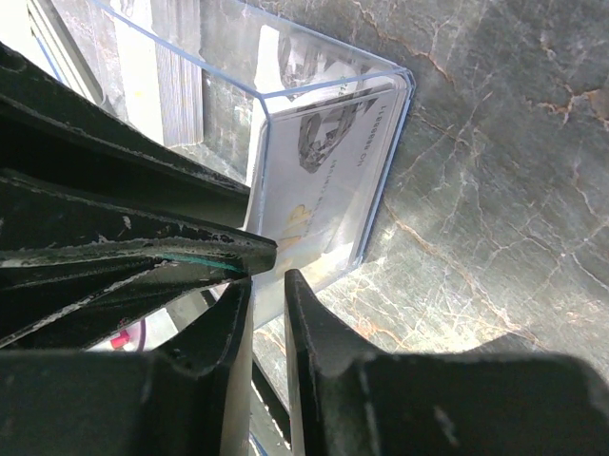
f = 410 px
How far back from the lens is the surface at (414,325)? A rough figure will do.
Around 7 in.
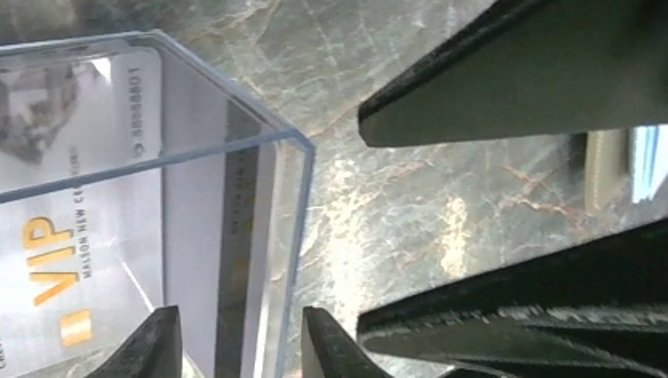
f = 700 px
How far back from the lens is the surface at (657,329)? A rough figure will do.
Around 4 in.
